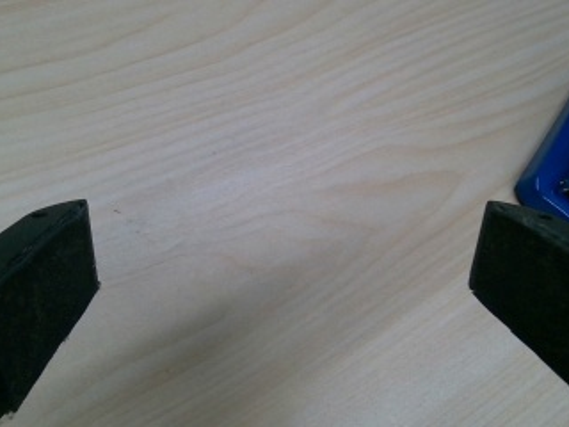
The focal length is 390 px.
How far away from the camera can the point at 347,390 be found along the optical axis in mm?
144

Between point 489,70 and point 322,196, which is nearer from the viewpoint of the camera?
point 322,196

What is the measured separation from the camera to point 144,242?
0.147m

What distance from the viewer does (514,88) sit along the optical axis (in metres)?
0.224

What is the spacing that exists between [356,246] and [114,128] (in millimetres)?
116

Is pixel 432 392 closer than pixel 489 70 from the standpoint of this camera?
Yes

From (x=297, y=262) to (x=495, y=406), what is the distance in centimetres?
9.4

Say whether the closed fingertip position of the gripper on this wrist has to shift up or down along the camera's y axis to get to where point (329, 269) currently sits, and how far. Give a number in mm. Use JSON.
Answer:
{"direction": "down", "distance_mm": 21}

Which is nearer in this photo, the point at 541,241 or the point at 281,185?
the point at 541,241

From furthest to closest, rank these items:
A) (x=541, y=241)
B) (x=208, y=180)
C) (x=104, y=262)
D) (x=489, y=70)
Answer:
1. (x=489, y=70)
2. (x=208, y=180)
3. (x=104, y=262)
4. (x=541, y=241)

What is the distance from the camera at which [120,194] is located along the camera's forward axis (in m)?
0.152

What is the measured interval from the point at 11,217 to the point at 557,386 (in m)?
0.226

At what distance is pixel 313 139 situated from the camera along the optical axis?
7.18 inches

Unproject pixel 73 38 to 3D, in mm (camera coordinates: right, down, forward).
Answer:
(-99, -82, 174)

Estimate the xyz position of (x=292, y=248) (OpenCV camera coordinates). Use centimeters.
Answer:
(0.3, 1.4, 16.0)

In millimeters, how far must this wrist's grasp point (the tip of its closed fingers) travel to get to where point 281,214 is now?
53

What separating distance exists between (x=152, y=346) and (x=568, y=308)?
12.0 centimetres

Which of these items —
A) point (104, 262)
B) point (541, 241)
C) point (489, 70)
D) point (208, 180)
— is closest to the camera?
point (541, 241)

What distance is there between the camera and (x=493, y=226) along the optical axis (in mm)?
89

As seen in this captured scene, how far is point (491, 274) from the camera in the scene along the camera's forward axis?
3.56 inches

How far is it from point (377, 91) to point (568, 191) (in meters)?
0.098

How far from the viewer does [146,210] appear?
152 mm

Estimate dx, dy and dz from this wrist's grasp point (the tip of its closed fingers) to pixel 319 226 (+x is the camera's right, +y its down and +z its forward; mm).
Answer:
(13, 4, 54)

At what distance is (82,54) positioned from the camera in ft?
0.563

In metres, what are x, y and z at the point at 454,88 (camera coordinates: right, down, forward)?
(0.091, -0.068, 0.215)

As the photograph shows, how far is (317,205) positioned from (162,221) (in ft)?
0.216

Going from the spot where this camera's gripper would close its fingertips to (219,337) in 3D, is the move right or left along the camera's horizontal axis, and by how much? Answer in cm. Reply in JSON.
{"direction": "left", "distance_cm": 2.6}
